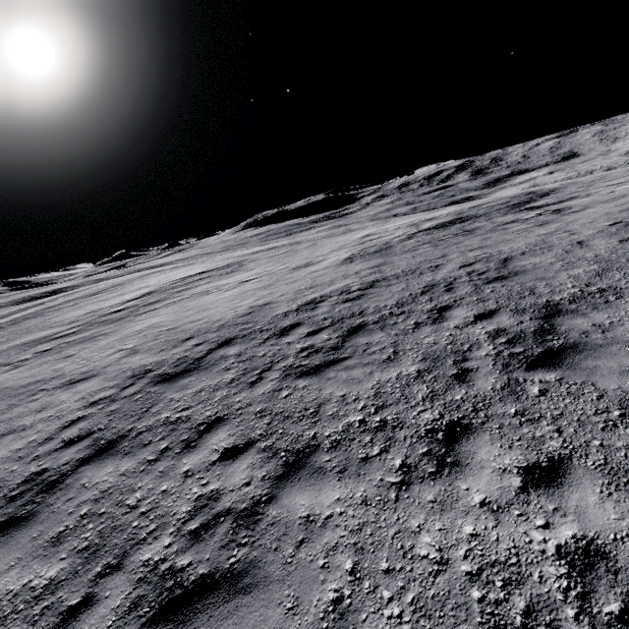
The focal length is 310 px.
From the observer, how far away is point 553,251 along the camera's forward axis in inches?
379

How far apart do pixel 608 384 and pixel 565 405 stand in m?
0.75

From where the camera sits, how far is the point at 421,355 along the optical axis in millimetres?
6164

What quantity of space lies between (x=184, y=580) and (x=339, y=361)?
4.33m

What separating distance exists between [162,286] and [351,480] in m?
28.3

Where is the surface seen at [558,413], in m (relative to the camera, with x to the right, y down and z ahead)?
(3.18, 1.28, 4.09)

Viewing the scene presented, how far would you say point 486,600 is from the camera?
2.59 metres

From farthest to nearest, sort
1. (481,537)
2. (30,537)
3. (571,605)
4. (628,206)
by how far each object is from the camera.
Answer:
(628,206)
(30,537)
(481,537)
(571,605)

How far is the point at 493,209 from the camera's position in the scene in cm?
2173

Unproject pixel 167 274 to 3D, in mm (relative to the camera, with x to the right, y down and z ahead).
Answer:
(-17563, -4758, 37594)

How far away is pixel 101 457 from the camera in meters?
5.83

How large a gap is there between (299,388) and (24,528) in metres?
4.65

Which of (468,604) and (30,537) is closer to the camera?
(468,604)

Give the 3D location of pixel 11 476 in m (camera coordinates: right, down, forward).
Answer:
(-5.86, 3.12, 6.08)

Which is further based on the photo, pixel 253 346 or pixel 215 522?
pixel 253 346

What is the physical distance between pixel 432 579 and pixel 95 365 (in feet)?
39.4

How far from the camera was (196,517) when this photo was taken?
161 inches

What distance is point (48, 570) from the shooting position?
393 centimetres

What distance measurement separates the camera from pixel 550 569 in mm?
2664

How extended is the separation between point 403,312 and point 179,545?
6.62m

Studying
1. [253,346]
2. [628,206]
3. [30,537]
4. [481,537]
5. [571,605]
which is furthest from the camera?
[628,206]

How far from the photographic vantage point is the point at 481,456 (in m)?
3.81

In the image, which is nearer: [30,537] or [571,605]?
[571,605]
